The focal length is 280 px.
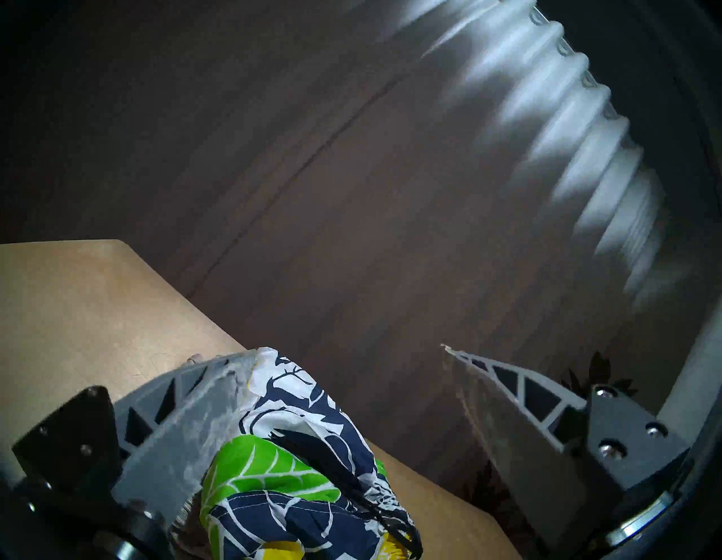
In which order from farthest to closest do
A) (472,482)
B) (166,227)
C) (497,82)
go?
(472,482), (497,82), (166,227)

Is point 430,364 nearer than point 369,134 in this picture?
No

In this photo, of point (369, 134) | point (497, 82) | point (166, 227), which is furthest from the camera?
point (497, 82)

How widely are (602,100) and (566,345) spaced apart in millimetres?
1370

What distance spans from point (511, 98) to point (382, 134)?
0.677 metres

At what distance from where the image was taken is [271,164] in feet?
3.117

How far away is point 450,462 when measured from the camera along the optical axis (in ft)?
4.023

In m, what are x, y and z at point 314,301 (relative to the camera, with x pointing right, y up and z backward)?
(-0.151, -0.088, -1.034)

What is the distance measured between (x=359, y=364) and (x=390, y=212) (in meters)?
0.612

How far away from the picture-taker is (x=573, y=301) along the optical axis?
4.142ft

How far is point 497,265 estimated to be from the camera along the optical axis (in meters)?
1.151

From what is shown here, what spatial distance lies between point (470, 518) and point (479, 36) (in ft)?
5.891

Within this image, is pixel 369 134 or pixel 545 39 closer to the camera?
pixel 369 134

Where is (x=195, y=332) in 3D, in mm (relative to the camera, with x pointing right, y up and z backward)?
(-261, -88, -428)

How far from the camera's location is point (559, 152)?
1.185 m

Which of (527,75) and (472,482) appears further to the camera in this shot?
(472,482)

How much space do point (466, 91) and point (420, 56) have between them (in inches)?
9.53

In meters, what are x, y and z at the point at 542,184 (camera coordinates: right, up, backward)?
(0.875, 0.435, -1.176)

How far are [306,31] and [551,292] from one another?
5.071 ft

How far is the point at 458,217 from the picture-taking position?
3.619 feet

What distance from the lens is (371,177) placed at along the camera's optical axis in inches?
40.50

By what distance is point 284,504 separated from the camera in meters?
0.173

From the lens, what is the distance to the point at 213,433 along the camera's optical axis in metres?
0.080
